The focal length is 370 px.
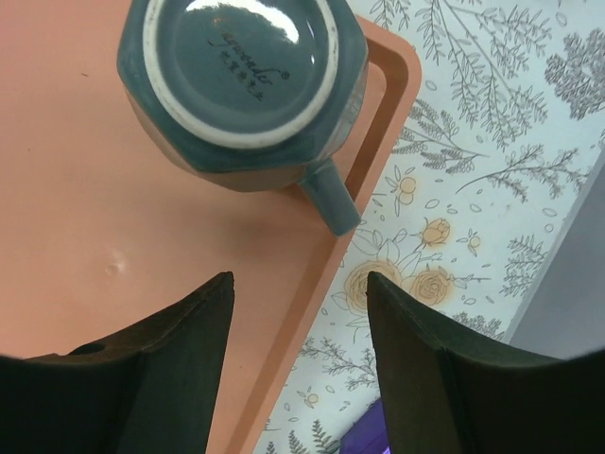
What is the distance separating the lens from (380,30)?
18.1cm

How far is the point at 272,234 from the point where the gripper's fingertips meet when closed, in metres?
0.072

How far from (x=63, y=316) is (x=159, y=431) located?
0.179 m

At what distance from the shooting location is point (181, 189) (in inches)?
8.07

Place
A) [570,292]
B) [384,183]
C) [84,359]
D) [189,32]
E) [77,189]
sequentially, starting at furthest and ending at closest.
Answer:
1. [570,292]
2. [384,183]
3. [77,189]
4. [189,32]
5. [84,359]

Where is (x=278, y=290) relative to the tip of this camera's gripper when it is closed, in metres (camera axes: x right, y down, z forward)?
(-0.013, 0.017, 0.076)

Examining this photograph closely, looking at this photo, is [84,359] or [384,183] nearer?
[84,359]

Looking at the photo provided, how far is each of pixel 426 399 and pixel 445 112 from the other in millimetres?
198

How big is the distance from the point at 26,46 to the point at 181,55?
0.488 ft

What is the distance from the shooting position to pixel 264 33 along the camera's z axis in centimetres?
8.9

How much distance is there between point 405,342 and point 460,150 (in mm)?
180

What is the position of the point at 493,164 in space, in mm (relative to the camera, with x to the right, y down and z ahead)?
(125, -44, 241)

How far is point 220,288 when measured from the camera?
0.408ft

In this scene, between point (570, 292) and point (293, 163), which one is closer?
point (293, 163)

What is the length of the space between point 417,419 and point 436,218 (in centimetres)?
18.1

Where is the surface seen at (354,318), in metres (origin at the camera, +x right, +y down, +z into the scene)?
(0.035, 0.060, 0.254)

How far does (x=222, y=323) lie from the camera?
0.128 m

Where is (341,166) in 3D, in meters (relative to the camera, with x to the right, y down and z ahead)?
(0.022, -0.037, 0.212)

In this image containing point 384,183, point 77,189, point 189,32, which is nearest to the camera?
point 189,32

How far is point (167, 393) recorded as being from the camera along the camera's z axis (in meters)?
0.078

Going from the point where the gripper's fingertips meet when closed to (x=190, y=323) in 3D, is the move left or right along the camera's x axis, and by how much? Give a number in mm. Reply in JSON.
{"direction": "left", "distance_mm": 27}

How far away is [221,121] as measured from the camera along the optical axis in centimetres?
9.3

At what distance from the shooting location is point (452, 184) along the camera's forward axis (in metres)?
0.240

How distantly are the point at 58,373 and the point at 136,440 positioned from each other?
32mm

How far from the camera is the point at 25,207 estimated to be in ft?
0.649

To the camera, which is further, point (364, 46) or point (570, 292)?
point (570, 292)

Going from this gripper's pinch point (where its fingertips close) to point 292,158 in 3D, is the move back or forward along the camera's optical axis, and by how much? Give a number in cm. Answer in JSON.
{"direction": "back", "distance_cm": 4.9}
